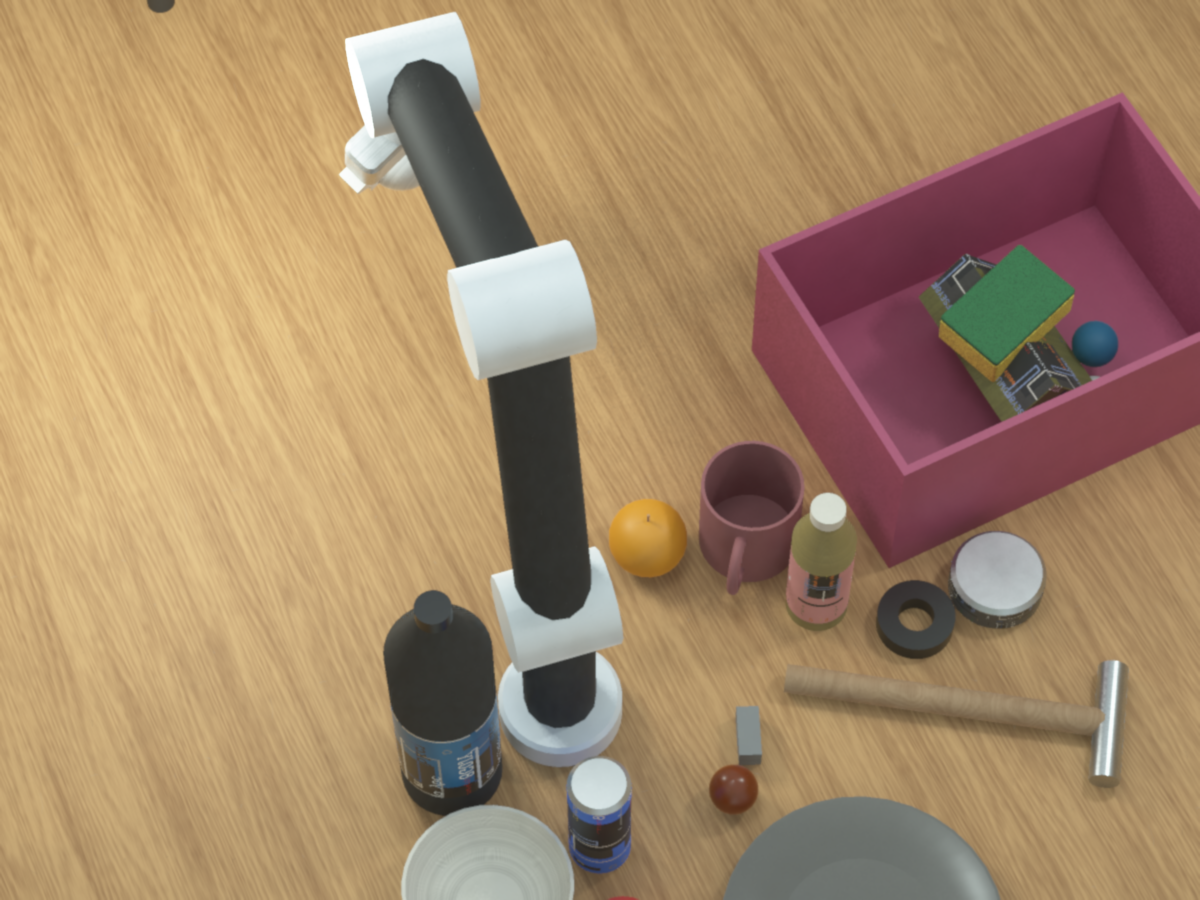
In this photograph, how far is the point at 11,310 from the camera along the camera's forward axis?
2.846 metres

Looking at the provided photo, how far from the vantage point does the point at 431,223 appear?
2.893 meters

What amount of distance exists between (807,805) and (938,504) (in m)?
0.292

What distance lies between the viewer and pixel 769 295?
2.697m

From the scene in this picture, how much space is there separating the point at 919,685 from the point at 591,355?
0.456 metres

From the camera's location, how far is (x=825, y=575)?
257.9cm

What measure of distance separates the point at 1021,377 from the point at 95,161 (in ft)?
3.054

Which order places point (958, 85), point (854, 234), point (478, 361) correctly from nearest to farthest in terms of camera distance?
point (478, 361) → point (854, 234) → point (958, 85)

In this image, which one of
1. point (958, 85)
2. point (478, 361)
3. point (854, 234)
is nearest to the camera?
point (478, 361)

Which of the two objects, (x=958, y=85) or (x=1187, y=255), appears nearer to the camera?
(x=1187, y=255)

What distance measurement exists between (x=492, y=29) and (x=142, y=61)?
0.350 meters

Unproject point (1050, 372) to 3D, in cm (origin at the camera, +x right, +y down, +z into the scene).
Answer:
(40.1, -6.9, 267.3)

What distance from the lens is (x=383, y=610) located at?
268.4cm

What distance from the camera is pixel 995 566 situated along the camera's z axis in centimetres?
266.4

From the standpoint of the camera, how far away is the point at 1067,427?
2.637 metres

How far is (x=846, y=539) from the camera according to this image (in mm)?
2559

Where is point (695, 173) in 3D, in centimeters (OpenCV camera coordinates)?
(9.3, -26.9, 292.0)

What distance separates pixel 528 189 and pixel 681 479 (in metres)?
0.354

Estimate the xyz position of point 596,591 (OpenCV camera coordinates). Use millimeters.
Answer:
(-3, 114, 2426)

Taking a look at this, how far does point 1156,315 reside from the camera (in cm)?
283.2

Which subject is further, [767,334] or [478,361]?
[767,334]

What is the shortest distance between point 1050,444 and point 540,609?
52.2 centimetres
